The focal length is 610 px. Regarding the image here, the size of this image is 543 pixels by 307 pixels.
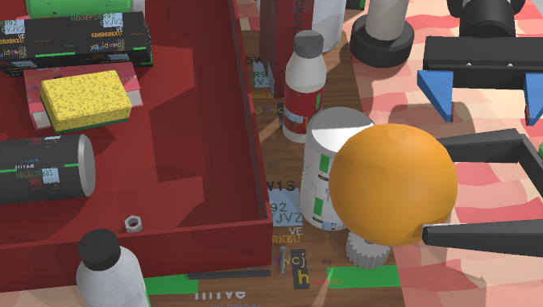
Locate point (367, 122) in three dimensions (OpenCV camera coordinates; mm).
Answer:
(89, -28, 562)

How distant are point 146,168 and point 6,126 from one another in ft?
0.601

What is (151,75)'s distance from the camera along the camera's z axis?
77.2 cm

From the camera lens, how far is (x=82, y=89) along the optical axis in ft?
2.170

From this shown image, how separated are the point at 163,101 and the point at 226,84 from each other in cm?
8.3

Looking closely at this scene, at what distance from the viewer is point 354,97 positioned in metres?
0.758

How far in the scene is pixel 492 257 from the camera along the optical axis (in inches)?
24.22

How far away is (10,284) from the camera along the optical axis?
56.4 cm

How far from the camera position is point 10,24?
0.677 m

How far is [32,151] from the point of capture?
0.599m

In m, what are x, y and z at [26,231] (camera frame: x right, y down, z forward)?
(-0.252, 0.080, 0.614)

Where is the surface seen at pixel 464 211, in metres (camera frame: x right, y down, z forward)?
(0.206, 0.062, 0.651)

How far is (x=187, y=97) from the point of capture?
747mm

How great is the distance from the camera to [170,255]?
56.1cm

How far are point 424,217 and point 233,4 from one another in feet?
1.563

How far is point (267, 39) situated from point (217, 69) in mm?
85
